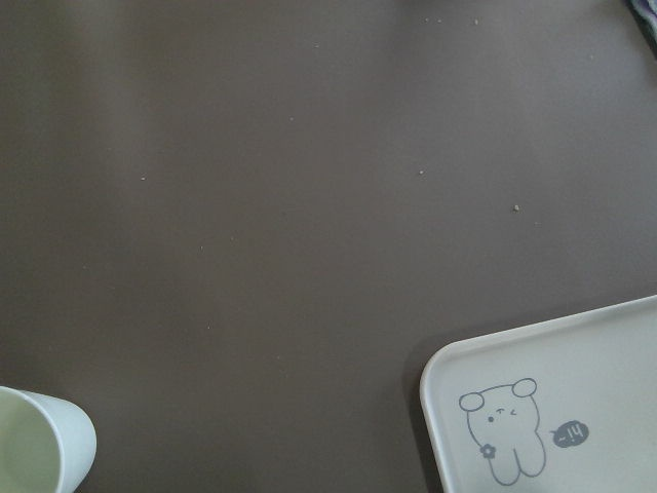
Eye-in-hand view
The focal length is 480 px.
For the spot at (401,271) and the spot at (197,454), how much farther from the camera is the first? Answer in millimeters.

The spot at (401,271) is farther by 51 millimetres.

depth of the spot at (116,163)
Answer in millimeters.

Maybe 332 millimetres.

Is distance camera to the spot at (183,108) smaller than 200 millimetres? Reply YES or NO.

NO

How far is it from the spot at (197,454) over to the spot at (183,108)? Answer in millimeters.

About 238 millimetres, straight-line.

Work out how far the spot at (78,184) is from the camera's viewpoint. Answer in millimeters.

Somewhere near 324 millimetres.

How far off is the spot at (374,444) from whoever took this picture? Answer in millimeters.

Approximately 312 millimetres.

